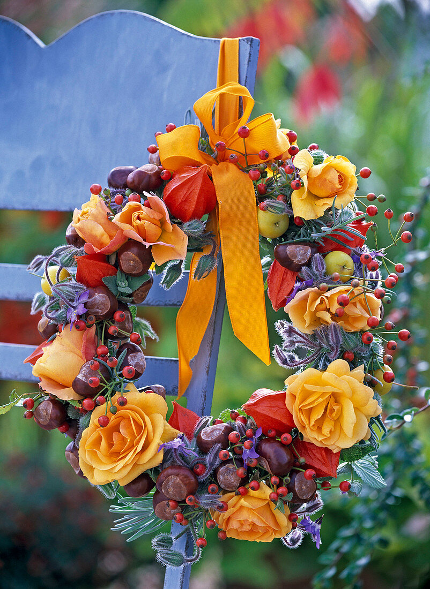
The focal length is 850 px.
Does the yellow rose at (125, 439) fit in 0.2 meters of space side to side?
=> Yes
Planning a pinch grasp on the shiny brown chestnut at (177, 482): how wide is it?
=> 0.029 meters or so.
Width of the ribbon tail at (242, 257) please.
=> Best guess: 0.027 meters.
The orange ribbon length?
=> It's 0.273 meters long.
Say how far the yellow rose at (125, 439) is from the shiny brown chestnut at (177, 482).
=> Just about 0.047 meters.
